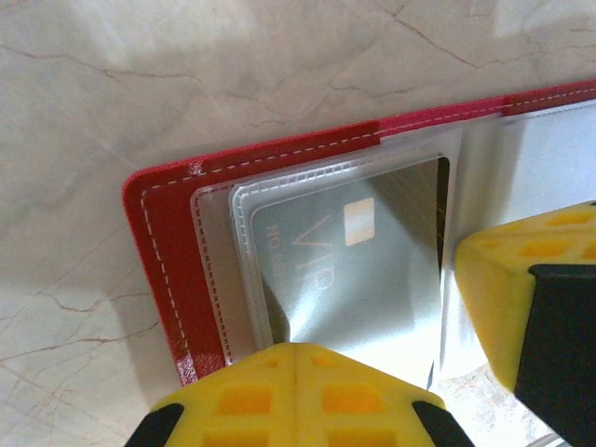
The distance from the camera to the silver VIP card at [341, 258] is 9.4 cm.
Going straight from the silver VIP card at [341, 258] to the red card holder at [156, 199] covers 4.7 cm.
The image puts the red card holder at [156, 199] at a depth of 7.3 cm.
